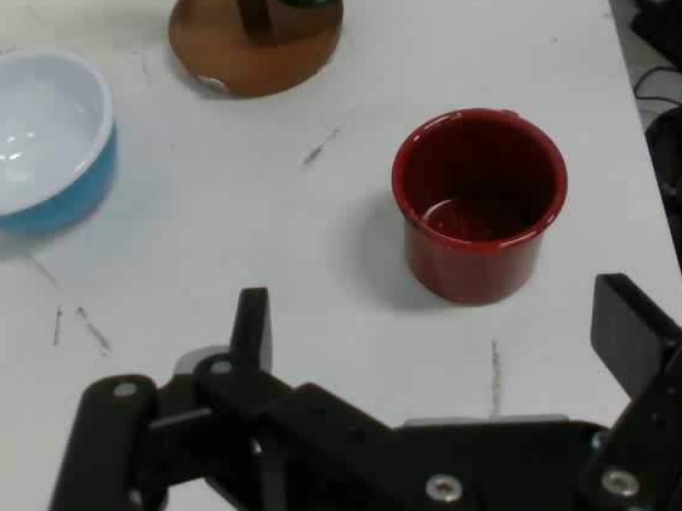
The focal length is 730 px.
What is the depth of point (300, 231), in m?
0.518
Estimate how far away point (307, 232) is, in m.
0.518
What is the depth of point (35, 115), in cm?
56.2
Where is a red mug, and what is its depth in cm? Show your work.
Position in the image: (481, 182)
Endpoints: (464, 110), (504, 296)
Size in the image = √((504 − 464)² + (296 − 110)²) = 190 px
Actual size ≈ 11.6 cm
Distance from the camera = focal length × actual size / size in the image = 730 × 11.6 / 190 = 44.6 cm
